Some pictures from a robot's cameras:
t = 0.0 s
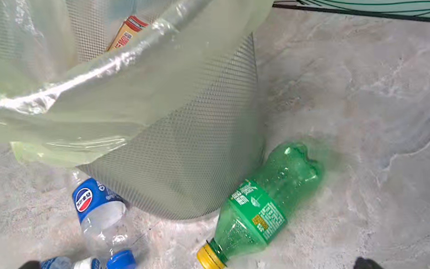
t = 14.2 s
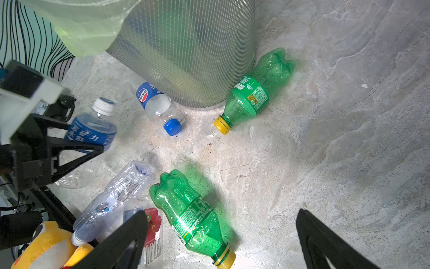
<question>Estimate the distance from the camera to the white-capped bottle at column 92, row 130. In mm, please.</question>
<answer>255 mm.</answer>
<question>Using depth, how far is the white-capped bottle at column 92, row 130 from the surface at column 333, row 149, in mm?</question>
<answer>394 mm.</answer>
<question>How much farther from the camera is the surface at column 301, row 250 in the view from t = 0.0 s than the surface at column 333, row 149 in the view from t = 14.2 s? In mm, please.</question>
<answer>115 mm.</answer>
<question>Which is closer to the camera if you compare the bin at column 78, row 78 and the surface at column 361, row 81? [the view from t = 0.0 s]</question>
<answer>The bin at column 78, row 78.</answer>
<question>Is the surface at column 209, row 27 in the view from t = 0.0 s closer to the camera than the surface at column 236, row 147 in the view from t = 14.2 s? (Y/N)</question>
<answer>Y.</answer>
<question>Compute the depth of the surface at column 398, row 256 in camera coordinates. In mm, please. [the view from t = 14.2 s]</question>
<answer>189 mm.</answer>
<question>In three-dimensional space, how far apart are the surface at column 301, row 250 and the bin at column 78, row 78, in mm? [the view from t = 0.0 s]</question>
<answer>297 mm.</answer>
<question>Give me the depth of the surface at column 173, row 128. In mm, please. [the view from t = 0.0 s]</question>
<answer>238 mm.</answer>
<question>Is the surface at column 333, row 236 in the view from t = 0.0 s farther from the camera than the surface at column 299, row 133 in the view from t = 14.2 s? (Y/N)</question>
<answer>Y.</answer>
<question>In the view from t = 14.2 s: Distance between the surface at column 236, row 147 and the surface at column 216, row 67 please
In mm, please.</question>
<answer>135 mm.</answer>
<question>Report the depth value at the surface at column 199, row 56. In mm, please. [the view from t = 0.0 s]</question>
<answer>176 mm.</answer>
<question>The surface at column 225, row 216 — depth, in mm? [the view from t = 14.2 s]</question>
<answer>259 mm.</answer>
